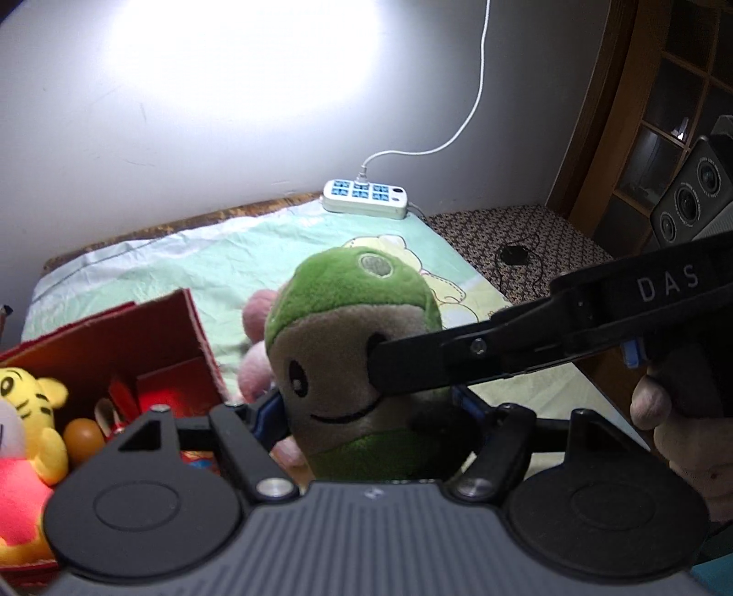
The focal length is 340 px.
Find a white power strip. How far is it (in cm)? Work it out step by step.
Pixel: (342, 195)
Edges: (322, 194), (407, 203)
Size in the image = √((407 - 322)² + (203 - 194)²) = 85 px
Actual size ≈ 17.1 cm
Distance = focal length · actual size / size in the image = 340 · 17.1 / 85 = 68.4 cm
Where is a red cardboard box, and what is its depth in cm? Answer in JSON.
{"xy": [154, 344], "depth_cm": 27.5}
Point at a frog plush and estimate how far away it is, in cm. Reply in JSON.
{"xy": [347, 300], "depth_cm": 11.7}
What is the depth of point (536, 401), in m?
0.399
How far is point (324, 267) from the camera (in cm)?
12.1
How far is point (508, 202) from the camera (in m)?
1.189
